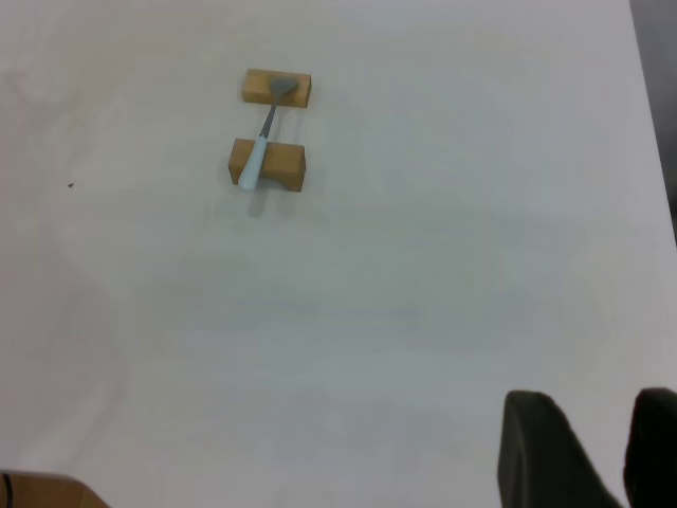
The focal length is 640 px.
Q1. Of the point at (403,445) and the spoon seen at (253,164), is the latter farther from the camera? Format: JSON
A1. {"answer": true}

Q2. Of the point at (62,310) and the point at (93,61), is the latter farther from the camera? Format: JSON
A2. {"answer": true}

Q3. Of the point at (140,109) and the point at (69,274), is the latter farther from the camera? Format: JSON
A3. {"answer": false}

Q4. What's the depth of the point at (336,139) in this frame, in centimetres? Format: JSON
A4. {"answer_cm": 59.7}

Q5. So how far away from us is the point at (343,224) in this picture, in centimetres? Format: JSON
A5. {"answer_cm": 55.1}

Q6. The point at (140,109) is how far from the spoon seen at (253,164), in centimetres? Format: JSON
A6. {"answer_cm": 15.1}

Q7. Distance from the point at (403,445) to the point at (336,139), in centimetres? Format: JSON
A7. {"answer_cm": 28.4}

